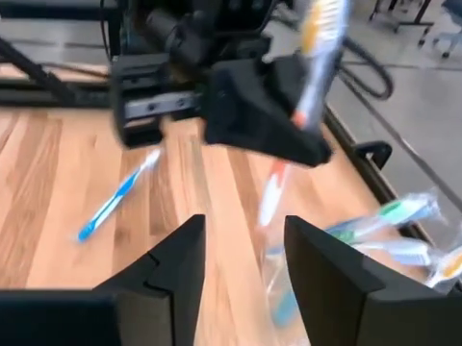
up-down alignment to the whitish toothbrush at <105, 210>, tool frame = 13.4 cm down
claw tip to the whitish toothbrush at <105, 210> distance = 34.1 cm
